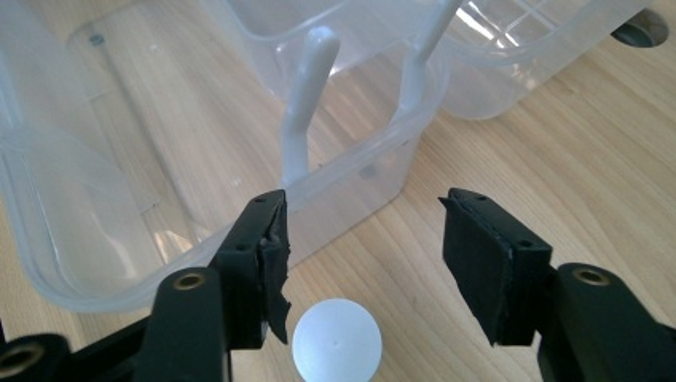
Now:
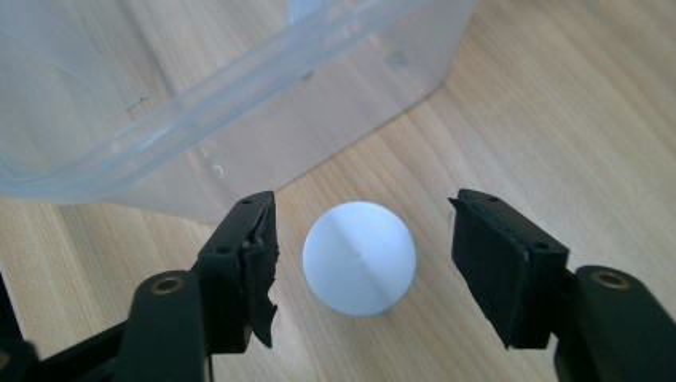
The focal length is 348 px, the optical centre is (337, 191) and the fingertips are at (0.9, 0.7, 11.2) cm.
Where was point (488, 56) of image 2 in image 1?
[437, 167]
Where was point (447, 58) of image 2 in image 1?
[405, 169]
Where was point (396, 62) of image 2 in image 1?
[367, 174]
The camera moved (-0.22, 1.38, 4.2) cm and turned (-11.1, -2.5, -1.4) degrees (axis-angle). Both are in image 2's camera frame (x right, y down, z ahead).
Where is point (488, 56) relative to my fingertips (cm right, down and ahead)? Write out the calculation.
In image 1: (437, 167)
Lens distortion: small
Without the rotation = (437, 167) rotated by (11.1, 2.5, 1.4) degrees = (459, 99)
Disparity in y = 99 − 56 = 43 px
Pixels from centre = 99 − 191 = -92 px
Depth = (focal length × move down − pixels from centre × move ahead) ÷ disparity = (348 × 1.38 − (-92) × 4.2) ÷ 43 = (480.24 − (-386.4)) ÷ 43 = 866.64 ÷ 43 = 20.2 cm
Right of the camera = (x − centre x) × depth ÷ focal length = (488 − 337) × 20.2 ÷ 348 = 8.8 cm
Down from the camera = (y − centre y) × depth ÷ focal length = (56 − 191) × 20.2 ÷ 348 = -7.8 cm
From the fingertips = (right, down, depth) − fingertips = (8.8, -7.8, 20.2) − (0.9, 0.7, 11.2) = (7.9, -8.5, 9.0) cm
Between the fingers? no
